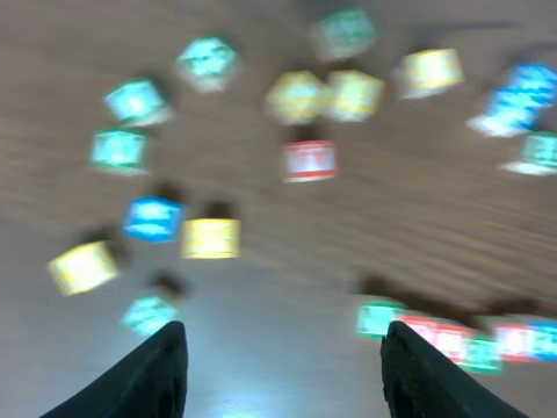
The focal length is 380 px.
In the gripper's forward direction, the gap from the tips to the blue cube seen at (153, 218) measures 188 millimetres.
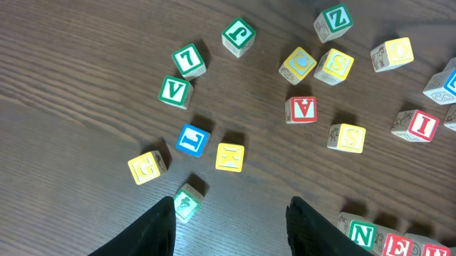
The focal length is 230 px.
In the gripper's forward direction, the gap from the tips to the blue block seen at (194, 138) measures 162 millimetres.
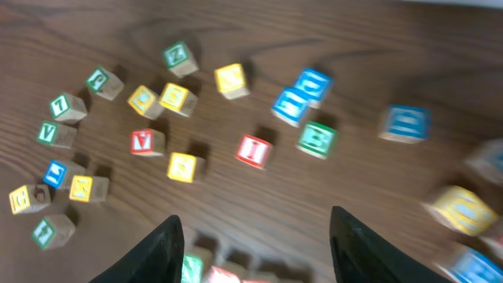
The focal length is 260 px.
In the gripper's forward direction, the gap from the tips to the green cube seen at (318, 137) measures 173 millimetres.
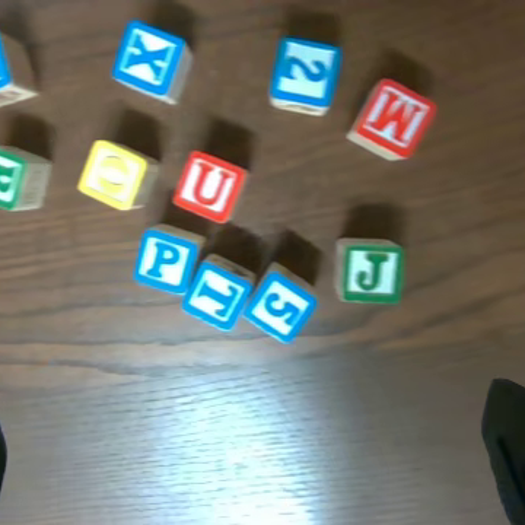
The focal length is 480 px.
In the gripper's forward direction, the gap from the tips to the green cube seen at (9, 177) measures 182 millimetres.
